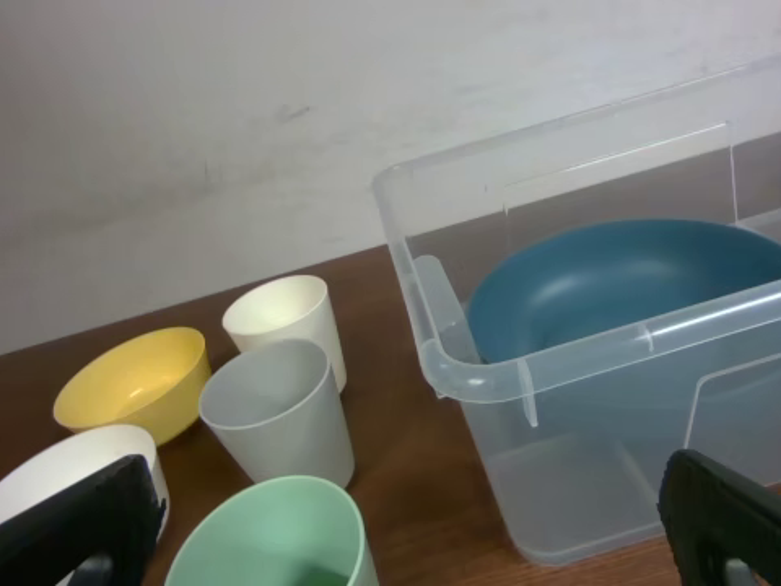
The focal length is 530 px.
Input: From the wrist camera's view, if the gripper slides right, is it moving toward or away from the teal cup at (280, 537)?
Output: Away from
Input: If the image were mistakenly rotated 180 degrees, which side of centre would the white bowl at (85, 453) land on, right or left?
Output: Right
